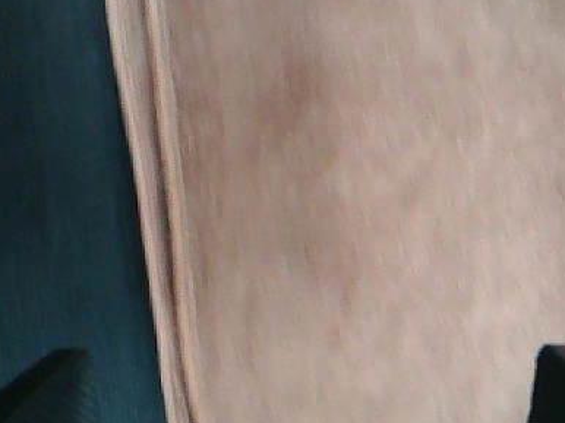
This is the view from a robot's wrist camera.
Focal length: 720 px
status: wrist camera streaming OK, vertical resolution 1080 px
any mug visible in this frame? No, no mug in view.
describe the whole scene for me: A blurry close-up of a tan, mottled surface that looks like fabric fills most of the frame, with a layered or folded edge running down its left side. Left of that edge is a dark blue-green area. Dark shapes that look like gripper tips poke in at the lower left and lower right.
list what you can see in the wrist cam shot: Tan fabric-like surface with a ridged edge, dark blue-green area, dark gripper tips.
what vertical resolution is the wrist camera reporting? It's reporting a vertical resolution of 1080 px.
how far sideways is the point at [433, 227] from the tool tip
No need to be exact. For the point at [433, 227]: 39 mm right.
